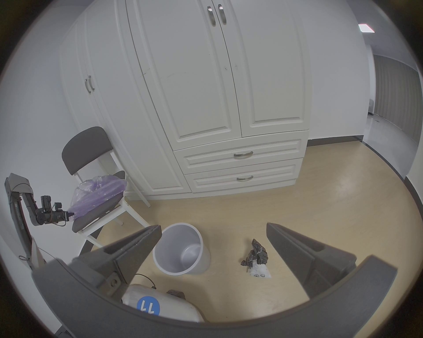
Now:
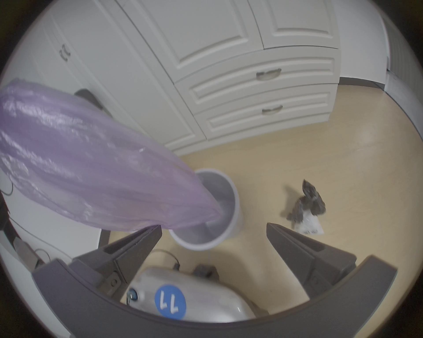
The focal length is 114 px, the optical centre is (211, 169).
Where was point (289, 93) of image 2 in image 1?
[258, 168]
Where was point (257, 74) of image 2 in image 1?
[234, 155]
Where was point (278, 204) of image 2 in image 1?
[238, 253]
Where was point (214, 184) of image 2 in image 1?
[190, 233]
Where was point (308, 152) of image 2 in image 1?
[270, 213]
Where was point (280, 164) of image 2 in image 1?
[245, 221]
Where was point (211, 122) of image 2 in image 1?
[197, 181]
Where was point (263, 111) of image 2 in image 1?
[237, 179]
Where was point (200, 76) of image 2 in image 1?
[193, 150]
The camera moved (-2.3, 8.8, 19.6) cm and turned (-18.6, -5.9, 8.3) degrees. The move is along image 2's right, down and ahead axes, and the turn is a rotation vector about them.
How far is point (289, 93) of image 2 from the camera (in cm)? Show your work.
Same point in image 1: (258, 168)
Lens distortion: too large to triangulate
Depth by eye ≈ 41.4 cm
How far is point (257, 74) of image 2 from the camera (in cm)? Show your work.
Same point in image 1: (234, 155)
Lens distortion: too large to triangulate
Depth by eye ≈ 36.7 cm
